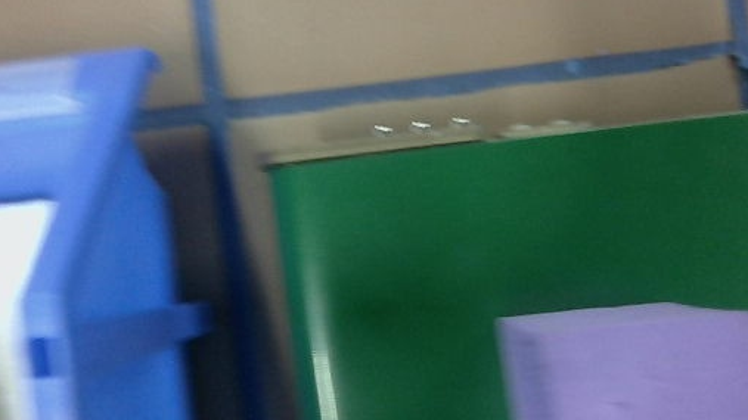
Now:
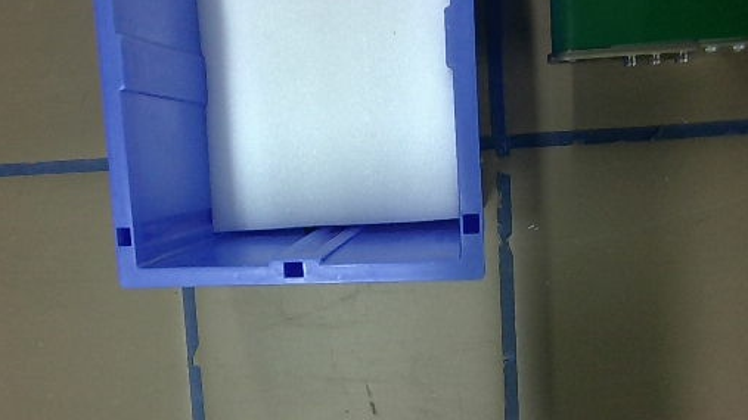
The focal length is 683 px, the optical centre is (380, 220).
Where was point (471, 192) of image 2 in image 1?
out of view
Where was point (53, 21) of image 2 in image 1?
out of view
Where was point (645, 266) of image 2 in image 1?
out of view
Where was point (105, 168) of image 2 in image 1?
out of view
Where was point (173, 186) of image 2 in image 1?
out of view
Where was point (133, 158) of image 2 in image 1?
out of view
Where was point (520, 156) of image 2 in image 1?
out of view
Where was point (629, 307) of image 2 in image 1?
out of view
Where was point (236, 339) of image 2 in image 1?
out of view
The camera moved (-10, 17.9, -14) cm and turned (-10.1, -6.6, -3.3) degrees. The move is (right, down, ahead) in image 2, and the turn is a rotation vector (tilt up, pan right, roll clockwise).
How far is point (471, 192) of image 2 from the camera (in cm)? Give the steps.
In image 1: out of view, so can't triangulate
Estimated depth ~ 34.9 cm
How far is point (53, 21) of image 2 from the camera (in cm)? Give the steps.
In image 1: out of view, so can't triangulate
Estimated depth ~ 51.3 cm
